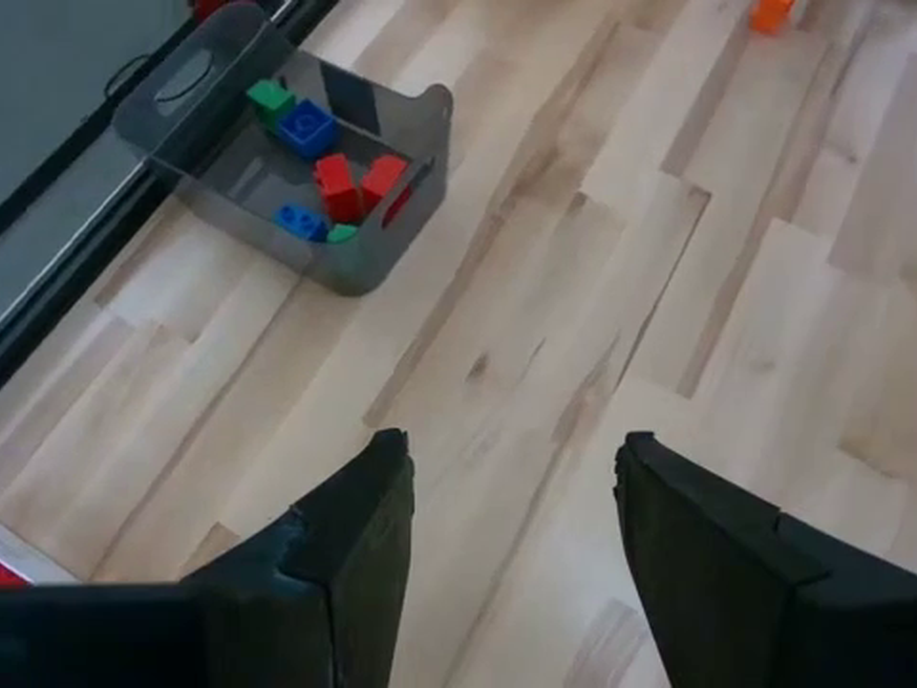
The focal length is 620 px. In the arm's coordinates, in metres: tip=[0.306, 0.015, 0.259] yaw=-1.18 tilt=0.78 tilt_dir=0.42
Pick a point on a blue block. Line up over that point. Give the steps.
Blue block: at (308, 127)
Spot straight below the gripper: (491, 580)
Gap right in the image ≈ -0.130 m
Gap up in the image ≈ 0.313 m
Image right, in the arm's axes = (cos(yaw), sin(yaw)) = (cos(-1.18), sin(-1.18)) = (0.381, -0.925)
Image up, in the arm's axes = (-sin(yaw), cos(yaw)) = (0.925, 0.381)
Move = gap right × image right + gap up × image up = -0.130 × (0.381, -0.925) + 0.313 × (0.925, 0.381) = (0.240, 0.240) m
Target = tip + move = (0.306, 0.015) + (0.240, 0.240) = (0.546, 0.255) m
Length of the move = √(0.240² + 0.240²) = 0.339 m
Already lined up (within 0.02 m)? 0.339 ≥ 0.02, so no
